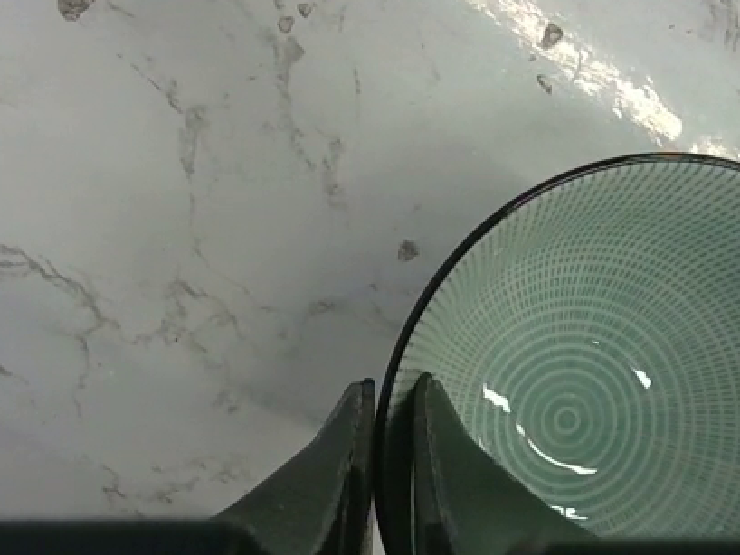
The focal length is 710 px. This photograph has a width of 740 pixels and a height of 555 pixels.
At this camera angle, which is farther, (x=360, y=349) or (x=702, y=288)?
(x=360, y=349)

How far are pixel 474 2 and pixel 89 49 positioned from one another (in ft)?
0.29

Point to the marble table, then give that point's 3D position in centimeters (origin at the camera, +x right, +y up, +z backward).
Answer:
(87,145), at (-6.5, 3.0, -16.7)

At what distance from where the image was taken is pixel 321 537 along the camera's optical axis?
0.07 meters

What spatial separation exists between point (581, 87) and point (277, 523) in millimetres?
142

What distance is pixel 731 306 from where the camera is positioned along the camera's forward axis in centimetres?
15.2

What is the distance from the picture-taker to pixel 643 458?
0.17m

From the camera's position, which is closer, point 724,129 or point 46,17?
point 46,17

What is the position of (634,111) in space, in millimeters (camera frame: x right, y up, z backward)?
(68, 43, -181)

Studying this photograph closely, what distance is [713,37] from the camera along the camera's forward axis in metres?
0.18

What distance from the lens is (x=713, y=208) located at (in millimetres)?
139

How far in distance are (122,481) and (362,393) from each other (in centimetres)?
8.4

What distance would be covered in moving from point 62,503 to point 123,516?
0.01m

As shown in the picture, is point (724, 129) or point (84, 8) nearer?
point (84, 8)

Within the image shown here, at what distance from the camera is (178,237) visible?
173 mm

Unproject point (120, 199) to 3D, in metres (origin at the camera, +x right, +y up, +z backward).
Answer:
(-0.058, 0.018, -0.170)

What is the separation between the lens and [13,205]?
0.17 metres

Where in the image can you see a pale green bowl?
(664,342)

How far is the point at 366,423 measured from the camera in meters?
0.12
